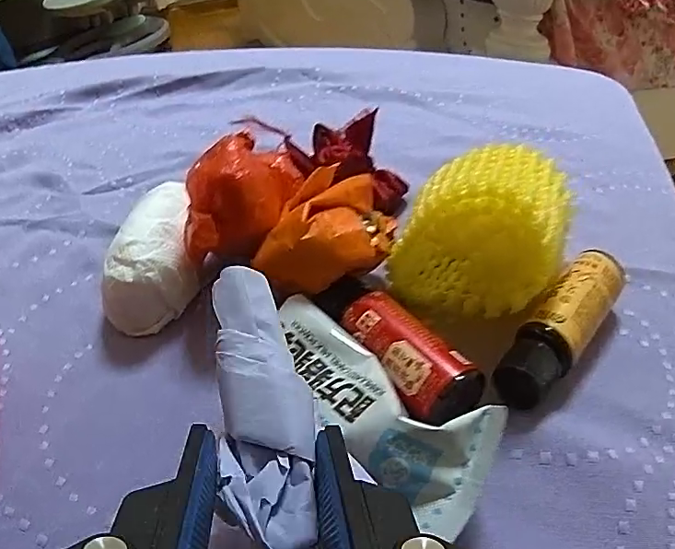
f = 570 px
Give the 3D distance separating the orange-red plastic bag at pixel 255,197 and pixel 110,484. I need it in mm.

About 110 millimeters.

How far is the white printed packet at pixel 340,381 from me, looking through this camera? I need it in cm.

About 17.0 centimeters.

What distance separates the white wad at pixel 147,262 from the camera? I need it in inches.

About 8.0 inches.

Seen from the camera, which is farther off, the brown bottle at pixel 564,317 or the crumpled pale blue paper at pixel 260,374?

The brown bottle.

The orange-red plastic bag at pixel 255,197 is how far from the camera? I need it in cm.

About 19.7 centimeters.

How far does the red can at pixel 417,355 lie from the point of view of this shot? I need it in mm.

About 172 millimeters.

